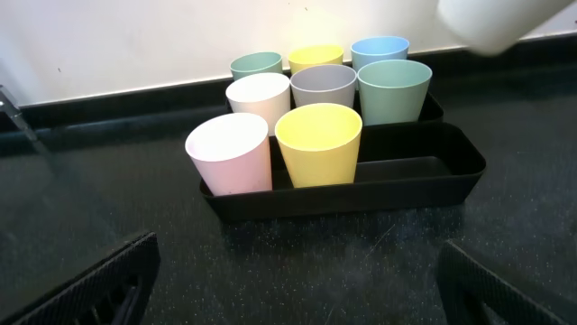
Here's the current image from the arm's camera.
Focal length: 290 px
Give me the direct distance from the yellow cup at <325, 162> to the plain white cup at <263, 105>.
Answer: 12.2 centimeters
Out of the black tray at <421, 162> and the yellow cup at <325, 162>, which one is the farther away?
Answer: The black tray
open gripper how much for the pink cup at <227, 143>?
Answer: 7.1 centimeters
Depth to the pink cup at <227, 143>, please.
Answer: 31.2 centimeters
